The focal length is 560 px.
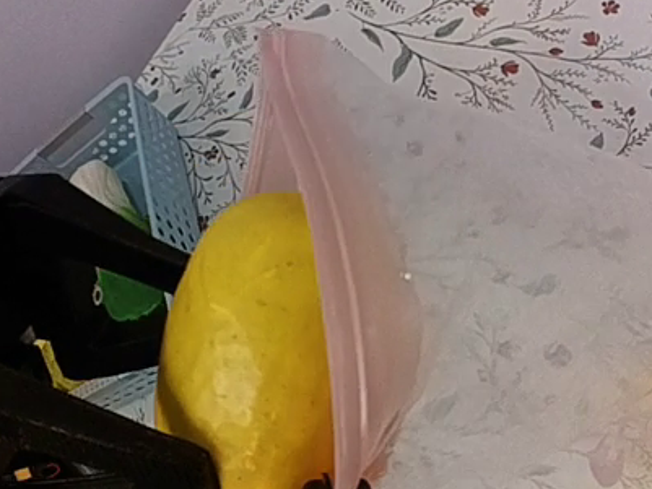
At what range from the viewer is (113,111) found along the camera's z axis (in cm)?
53.3

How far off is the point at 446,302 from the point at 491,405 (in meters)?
0.07

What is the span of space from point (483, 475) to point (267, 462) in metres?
0.27

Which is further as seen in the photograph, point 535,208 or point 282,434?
point 535,208

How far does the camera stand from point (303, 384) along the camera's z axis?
9.5 centimetres

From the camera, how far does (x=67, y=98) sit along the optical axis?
0.64 metres

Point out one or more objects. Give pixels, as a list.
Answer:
- pinkish zipper strip [330,252]

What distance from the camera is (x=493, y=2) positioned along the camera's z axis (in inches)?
17.72

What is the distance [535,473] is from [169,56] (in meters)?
0.59

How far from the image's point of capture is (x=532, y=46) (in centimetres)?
41.8

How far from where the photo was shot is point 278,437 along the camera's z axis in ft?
0.31

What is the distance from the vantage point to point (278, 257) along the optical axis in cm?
9.9

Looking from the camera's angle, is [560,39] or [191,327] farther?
[560,39]

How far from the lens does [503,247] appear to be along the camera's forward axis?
1.179 ft

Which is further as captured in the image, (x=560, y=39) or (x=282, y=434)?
(x=560, y=39)

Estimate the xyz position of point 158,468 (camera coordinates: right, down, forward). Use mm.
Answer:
(-30, 40, 91)

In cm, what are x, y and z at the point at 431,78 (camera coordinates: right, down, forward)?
(9.0, -14.1, 45.2)

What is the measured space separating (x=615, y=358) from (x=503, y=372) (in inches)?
2.86
